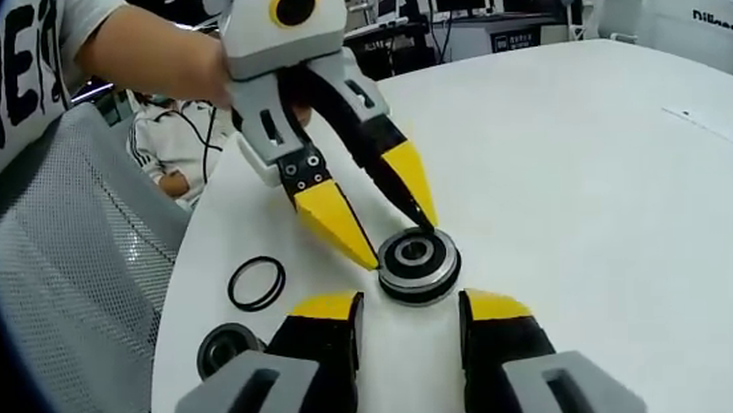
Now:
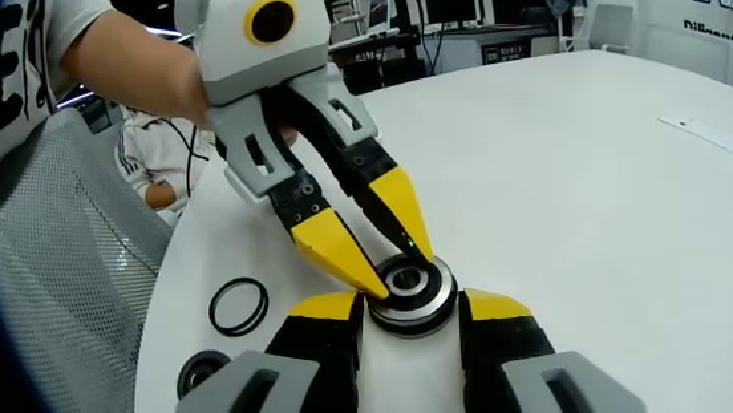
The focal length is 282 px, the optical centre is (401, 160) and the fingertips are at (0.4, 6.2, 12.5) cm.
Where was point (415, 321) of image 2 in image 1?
[420, 288]
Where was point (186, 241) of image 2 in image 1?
[205, 222]
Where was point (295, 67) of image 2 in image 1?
[314, 49]
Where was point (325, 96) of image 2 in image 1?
[342, 76]
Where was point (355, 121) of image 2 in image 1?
[368, 100]
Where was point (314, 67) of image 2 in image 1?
[331, 50]
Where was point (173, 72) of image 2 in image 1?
[191, 57]
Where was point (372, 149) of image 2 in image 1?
[384, 125]
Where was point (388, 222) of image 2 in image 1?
[397, 189]
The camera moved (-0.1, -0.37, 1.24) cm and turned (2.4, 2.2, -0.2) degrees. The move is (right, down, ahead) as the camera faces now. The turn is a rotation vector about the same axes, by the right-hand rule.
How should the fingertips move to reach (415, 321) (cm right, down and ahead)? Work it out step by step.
Match in image 1: (420, 288)
Lens distortion: too large to triangulate
Depth by eye ≈ 10.5 cm
Right of the camera ≈ 0.6 cm
Down from the camera ≈ 6.8 cm
From the fingertips = (right, down, depth) - fingertips = (0.6, 6.8, 10.5) - (0.4, 6.2, 12.5) = (0.2, 0.6, -2.0) cm
Would the fingertips close on that exact spot? yes
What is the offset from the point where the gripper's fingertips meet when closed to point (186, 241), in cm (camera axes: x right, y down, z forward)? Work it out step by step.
Match in image 1: (205, 222)
Lens distortion: too large to triangulate
Depth by eye ≈ 19.9 cm
Right of the camera ≈ -20.2 cm
Down from the camera ≈ 7.6 cm
From the fingertips = (right, down, depth) - fingertips = (-20.2, 7.6, 19.9) - (0.4, 6.2, 12.5) = (-20.6, 1.4, 7.4) cm
Would the fingertips close on that exact spot? no
